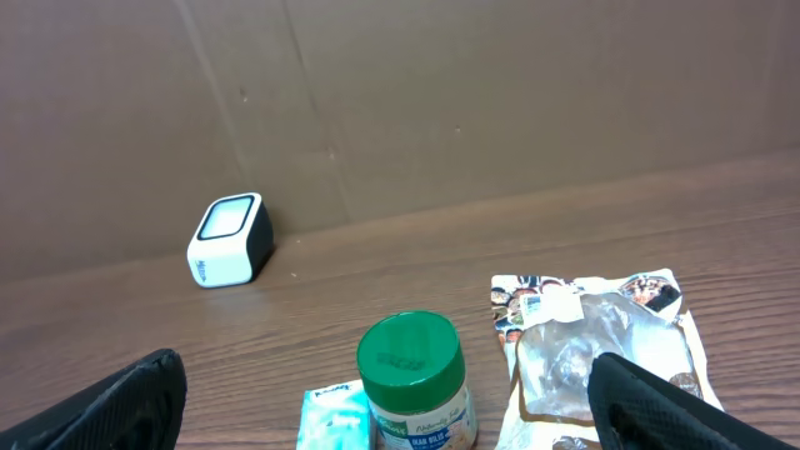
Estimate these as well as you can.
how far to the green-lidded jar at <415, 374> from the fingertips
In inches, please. 5.6
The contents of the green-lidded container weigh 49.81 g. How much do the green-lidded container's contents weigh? The contents of the green-lidded container weigh 49.81 g.
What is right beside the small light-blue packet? A container with a green lid is right next to the light-blue packet.
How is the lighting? The scene is evenly but somewhat dimly lit, with soft reflections on the shiny surfaces.
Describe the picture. Two dark gripper fingers reach over a brown wood-grain surface holding a green-lidded container, a light-blue packet, a clear-fronted plastic bag and a small white and black block-like object.
